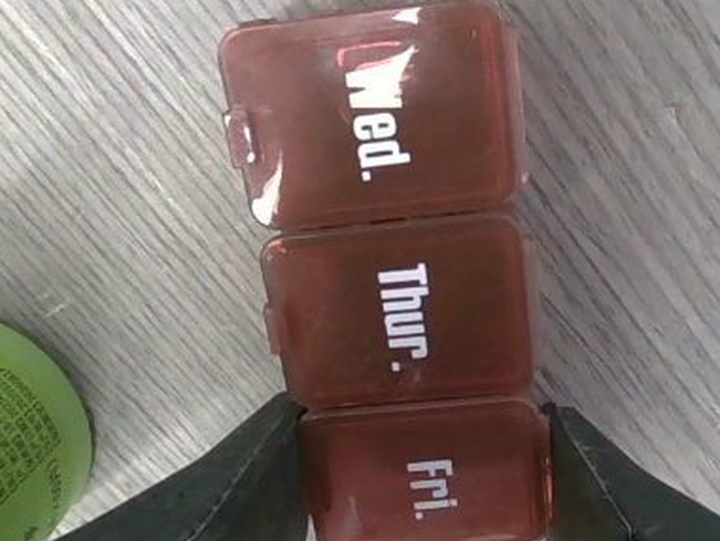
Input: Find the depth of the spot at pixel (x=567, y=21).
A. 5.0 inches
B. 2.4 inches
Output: A.
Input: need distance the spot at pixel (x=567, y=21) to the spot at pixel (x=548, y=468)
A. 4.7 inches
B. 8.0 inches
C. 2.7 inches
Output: C.
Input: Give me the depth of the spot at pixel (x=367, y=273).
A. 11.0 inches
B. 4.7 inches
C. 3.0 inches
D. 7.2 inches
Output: B.
